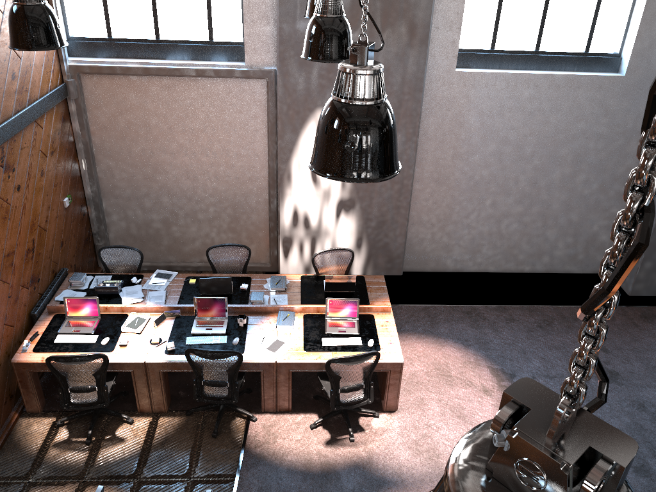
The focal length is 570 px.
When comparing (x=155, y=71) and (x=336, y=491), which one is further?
(x=155, y=71)

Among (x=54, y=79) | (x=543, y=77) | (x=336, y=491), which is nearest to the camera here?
(x=336, y=491)

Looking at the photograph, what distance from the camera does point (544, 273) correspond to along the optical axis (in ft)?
30.3

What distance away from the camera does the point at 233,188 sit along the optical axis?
8304mm

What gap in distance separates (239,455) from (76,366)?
1860 mm

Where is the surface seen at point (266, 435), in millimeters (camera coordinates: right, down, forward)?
(-654, 2032, 6077)

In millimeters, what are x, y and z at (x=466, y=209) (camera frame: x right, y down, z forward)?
(2108, -550, 8635)

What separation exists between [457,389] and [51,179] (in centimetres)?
560

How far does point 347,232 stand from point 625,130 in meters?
4.23

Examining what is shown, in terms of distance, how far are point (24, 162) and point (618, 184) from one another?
8060mm

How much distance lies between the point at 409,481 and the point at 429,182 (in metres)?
4.33

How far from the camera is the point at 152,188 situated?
825 cm

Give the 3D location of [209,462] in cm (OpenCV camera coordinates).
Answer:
(-120, 220, 576)

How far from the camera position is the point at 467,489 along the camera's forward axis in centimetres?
61

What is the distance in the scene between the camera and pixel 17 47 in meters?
4.50

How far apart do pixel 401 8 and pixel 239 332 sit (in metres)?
4.32

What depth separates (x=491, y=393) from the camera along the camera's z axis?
677 centimetres

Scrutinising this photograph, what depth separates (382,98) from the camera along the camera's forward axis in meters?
2.51

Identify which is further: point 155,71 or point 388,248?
point 388,248

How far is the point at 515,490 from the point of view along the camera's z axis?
1.96 ft

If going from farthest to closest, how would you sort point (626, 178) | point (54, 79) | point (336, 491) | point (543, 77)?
point (626, 178), point (543, 77), point (54, 79), point (336, 491)

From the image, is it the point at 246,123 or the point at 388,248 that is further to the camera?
the point at 388,248

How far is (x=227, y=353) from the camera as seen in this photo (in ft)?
18.6
